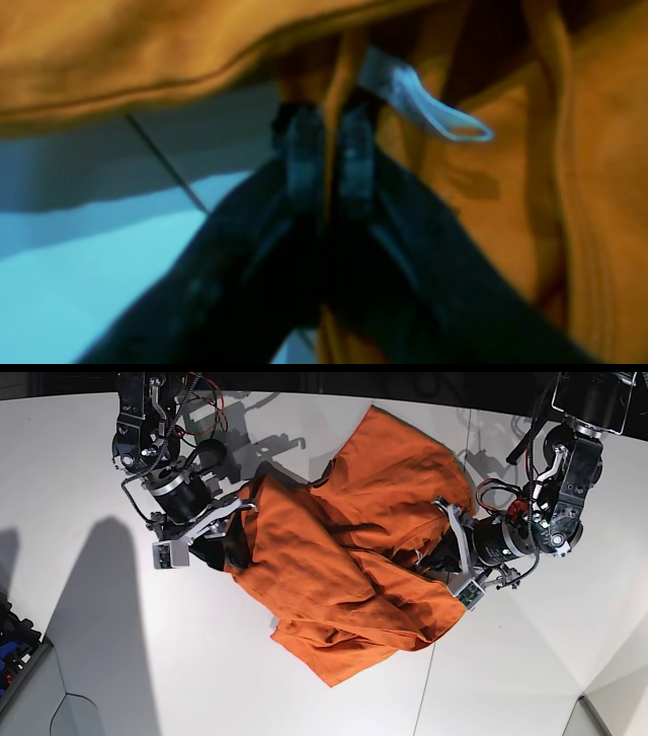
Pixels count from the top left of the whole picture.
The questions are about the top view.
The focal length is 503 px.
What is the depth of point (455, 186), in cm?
12.2
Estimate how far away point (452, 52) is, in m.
0.122
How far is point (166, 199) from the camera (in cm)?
12.9
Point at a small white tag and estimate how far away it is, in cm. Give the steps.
Pixel: (422, 102)
Edge pixels: (363, 61), (481, 142)
Size in the image = sqrt((481 - 363)**2 + (142 - 61)**2) = 143 px
Actual size ~ 3.4 cm
Distance from the camera = focal length * actual size / size in the image = 503 * 3.4 / 143 = 12.0 cm
